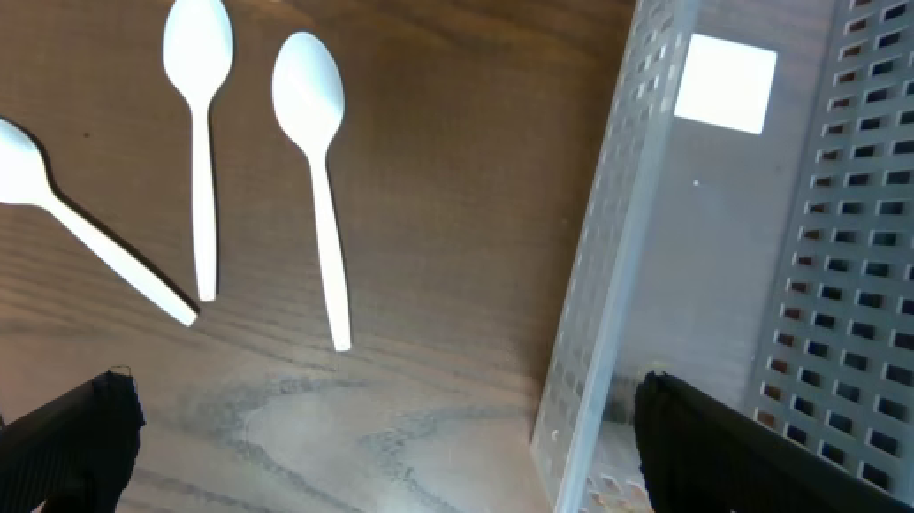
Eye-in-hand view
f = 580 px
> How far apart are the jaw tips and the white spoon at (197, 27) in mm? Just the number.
262
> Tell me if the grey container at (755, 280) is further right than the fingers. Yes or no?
yes
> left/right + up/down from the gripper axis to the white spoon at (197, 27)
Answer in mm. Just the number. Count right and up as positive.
(-98, 22)
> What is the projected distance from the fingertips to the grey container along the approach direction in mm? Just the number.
181
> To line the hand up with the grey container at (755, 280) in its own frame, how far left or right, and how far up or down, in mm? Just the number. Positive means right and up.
(197, -96)
